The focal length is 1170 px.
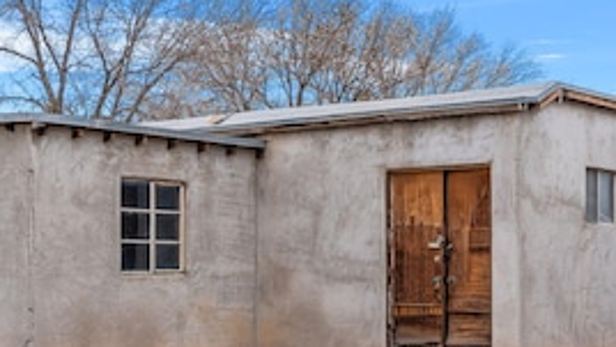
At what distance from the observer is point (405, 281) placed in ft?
42.8

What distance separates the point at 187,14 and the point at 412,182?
21371mm

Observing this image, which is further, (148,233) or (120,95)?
(120,95)

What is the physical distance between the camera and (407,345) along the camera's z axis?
13.0m

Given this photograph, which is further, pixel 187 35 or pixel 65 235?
pixel 187 35

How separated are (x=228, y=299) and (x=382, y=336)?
6.66 ft

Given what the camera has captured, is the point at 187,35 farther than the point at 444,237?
Yes

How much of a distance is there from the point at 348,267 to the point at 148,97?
20979 mm

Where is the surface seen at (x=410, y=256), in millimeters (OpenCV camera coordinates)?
(1148, 928, 13051)

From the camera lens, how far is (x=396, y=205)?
13.2 meters

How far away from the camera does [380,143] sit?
518 inches

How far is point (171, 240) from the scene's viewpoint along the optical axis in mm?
13409

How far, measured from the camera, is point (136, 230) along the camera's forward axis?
12987 mm

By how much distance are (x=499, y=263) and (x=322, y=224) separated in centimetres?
241

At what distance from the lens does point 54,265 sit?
1204 centimetres

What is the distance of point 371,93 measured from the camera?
115 ft

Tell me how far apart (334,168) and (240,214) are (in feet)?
4.55

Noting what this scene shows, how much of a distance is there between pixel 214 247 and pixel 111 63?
65.7 feet

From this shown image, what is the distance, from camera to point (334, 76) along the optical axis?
116 ft

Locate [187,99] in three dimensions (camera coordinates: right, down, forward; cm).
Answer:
(-348, -211, 3427)

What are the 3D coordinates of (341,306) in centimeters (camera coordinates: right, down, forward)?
(38, 153, 1334)
